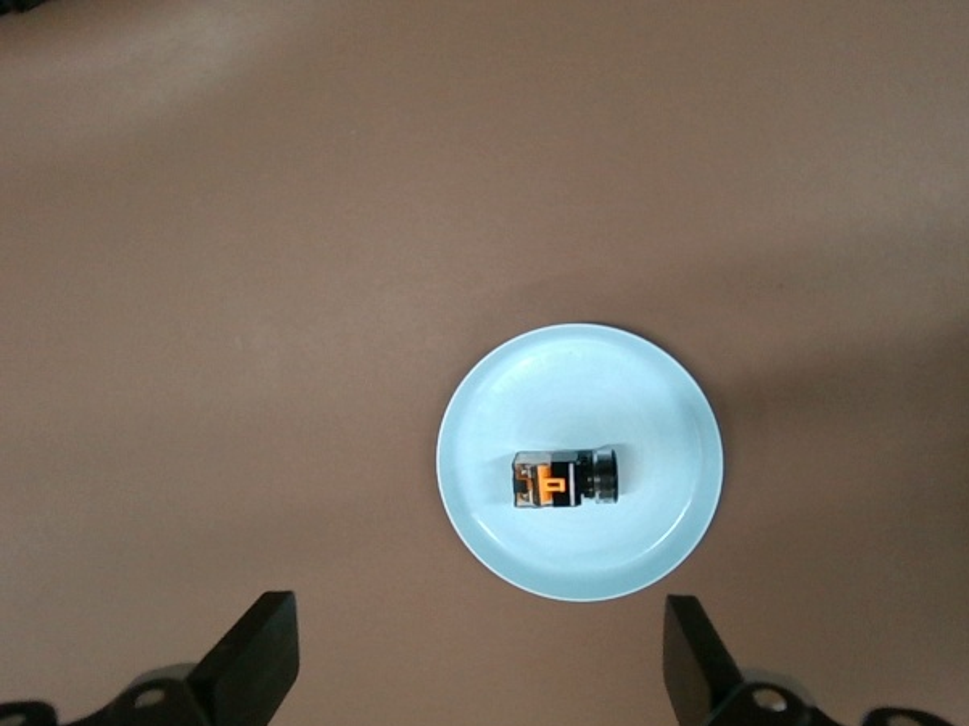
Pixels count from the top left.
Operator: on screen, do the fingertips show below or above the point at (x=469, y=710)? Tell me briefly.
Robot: The fingertips appear above the point at (x=469, y=710) in the image.
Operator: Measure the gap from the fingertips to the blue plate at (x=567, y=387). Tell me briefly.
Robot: 0.258 m.
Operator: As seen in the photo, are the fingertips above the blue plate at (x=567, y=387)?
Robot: No.
